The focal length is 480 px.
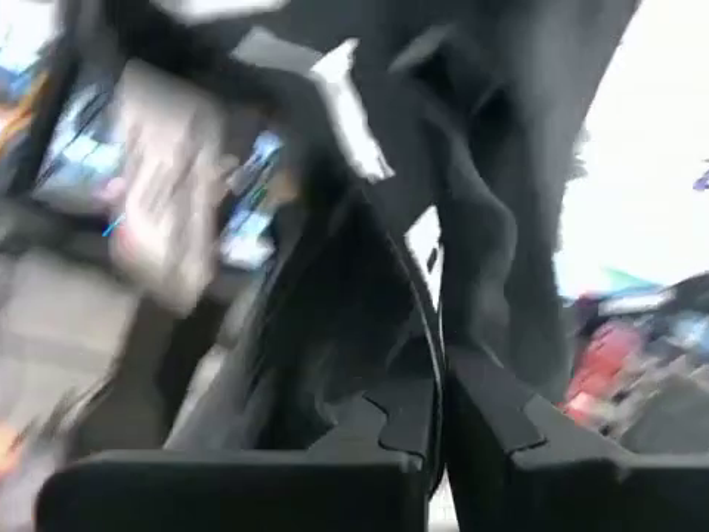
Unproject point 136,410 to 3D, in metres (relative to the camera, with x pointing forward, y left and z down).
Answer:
(0.526, 0.232, 0.154)

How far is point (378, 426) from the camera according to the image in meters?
0.063

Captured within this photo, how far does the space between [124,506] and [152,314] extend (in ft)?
1.783

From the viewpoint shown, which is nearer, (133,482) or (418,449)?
(133,482)

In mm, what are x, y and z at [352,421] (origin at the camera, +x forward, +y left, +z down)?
(65, 0, 21)

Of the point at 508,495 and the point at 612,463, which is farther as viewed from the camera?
the point at 508,495

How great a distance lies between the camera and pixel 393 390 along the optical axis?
73 millimetres

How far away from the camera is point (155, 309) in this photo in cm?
53.9

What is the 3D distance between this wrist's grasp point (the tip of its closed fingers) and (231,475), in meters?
0.079

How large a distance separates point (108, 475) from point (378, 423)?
0.118 ft

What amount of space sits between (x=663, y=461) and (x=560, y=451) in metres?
0.024

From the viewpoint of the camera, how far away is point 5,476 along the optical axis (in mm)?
542

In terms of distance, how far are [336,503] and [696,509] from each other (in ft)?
0.088

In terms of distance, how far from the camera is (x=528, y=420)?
6.2 centimetres

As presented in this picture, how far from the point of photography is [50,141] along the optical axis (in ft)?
2.816

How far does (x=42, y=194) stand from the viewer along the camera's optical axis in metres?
0.845

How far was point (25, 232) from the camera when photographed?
0.833 metres

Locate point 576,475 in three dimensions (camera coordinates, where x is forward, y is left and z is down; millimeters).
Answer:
(40, -19, 18)

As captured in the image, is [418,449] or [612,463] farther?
[418,449]

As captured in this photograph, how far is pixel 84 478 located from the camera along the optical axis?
0.035 metres

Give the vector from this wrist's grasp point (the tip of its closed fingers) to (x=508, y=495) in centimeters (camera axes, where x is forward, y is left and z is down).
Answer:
(-5.2, -0.1, 0.8)
